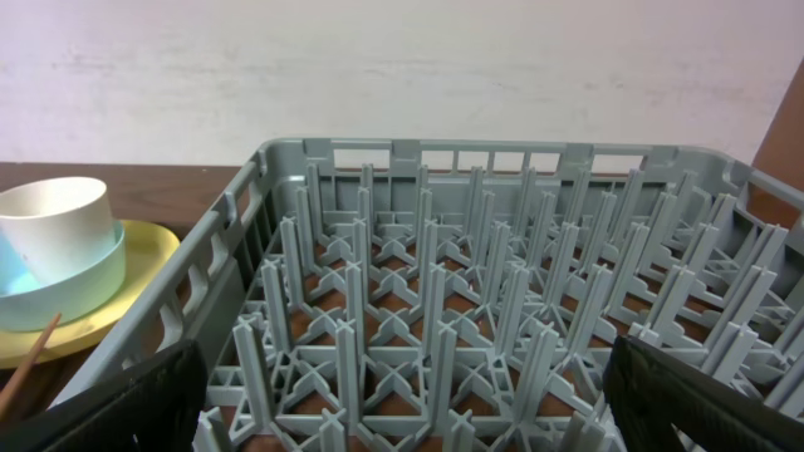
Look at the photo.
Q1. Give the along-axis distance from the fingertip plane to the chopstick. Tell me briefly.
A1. 13.5 centimetres forward.

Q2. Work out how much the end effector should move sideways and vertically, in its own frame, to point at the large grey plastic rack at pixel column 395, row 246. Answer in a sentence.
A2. It's 0.5 centimetres left and 12.1 centimetres down in the gripper's frame.

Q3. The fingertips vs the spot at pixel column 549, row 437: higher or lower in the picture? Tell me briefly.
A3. In the picture, the fingertips appear higher than the spot at pixel column 549, row 437.

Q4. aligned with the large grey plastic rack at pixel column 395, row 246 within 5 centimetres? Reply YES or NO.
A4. NO

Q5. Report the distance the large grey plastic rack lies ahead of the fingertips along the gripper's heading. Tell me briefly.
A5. Looks like 29.5 centimetres.

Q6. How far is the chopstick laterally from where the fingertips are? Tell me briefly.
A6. Roughly 24.2 centimetres left for the chopstick.

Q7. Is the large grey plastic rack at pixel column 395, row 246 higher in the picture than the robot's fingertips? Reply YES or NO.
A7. YES.

